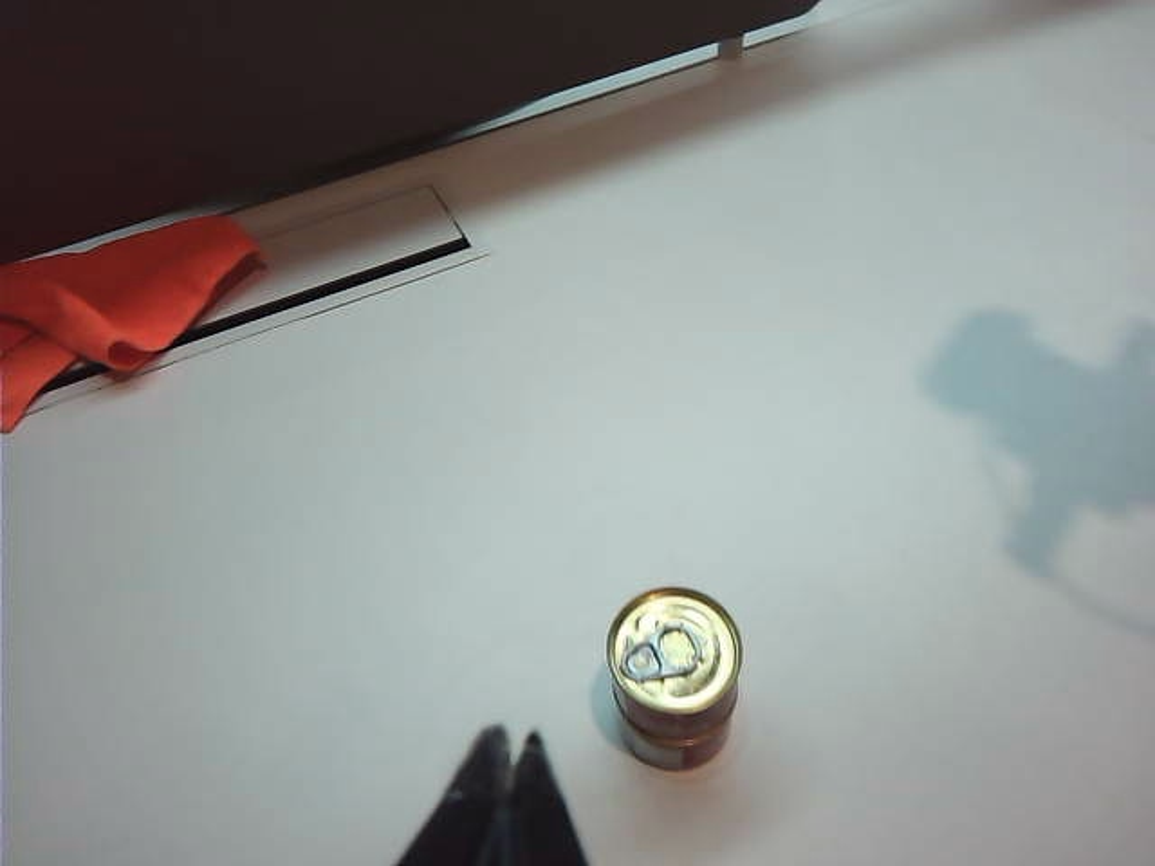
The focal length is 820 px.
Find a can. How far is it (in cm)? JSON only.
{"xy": [672, 641], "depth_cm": 33.2}
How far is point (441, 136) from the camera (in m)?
0.723
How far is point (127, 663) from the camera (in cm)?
42.2
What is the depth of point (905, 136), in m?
0.676
